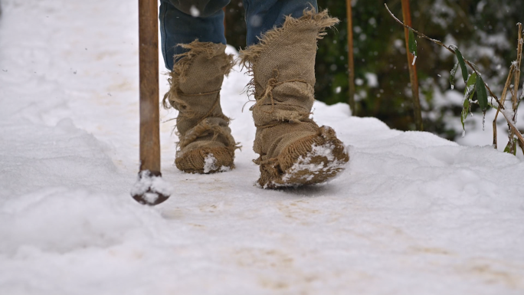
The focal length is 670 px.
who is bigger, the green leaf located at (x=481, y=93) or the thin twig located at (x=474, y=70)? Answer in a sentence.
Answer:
It'd be the thin twig.
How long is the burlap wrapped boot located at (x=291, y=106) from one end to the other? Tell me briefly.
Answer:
Approximately 0.4 m.
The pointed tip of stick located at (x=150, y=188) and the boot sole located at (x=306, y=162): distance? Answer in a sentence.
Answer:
I get 0.4 m.
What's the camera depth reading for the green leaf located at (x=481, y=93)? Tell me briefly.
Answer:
About 1.7 m from the camera.
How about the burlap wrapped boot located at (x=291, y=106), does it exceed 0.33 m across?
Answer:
No.
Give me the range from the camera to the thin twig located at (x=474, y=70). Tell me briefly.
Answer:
1.7 m.
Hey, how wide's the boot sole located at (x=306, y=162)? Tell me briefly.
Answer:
Probably around 0.1 m.
